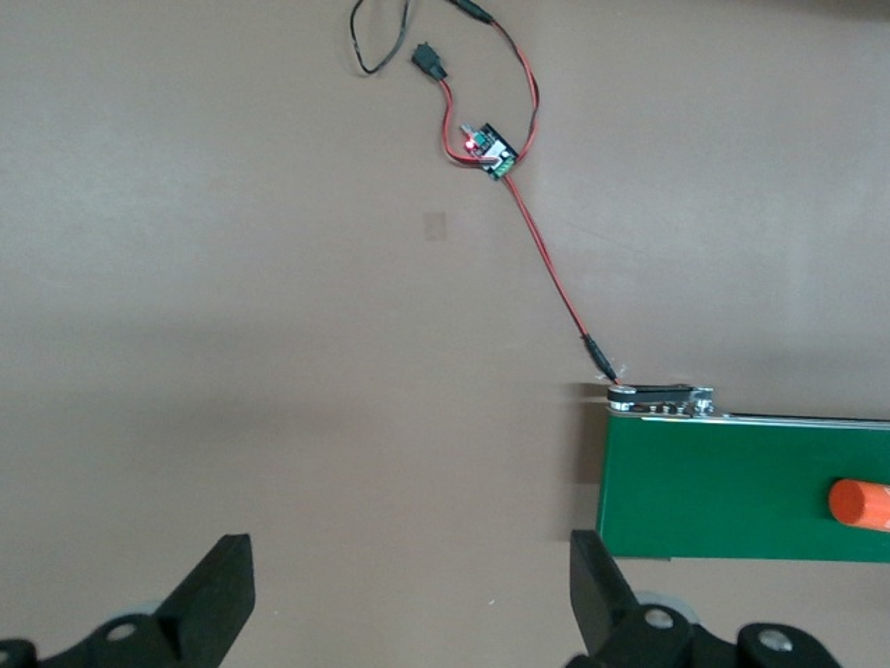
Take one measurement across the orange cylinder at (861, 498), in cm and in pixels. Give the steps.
Real size ≈ 4.6 cm
Opposite edges: (857, 527), (864, 481)
Size in the image = √((864 - 857)² + (527 - 481)²) = 47 px
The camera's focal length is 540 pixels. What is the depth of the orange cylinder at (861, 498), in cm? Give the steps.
Distance = focal length · real size / size in the image = 540 · 4.6 / 47 = 52.9 cm
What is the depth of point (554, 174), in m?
0.565
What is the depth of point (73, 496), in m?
0.585
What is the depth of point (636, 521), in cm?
55.4
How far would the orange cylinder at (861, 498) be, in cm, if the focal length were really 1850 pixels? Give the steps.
Distance = focal length · real size / size in the image = 1850 · 4.6 / 47 = 181.1 cm
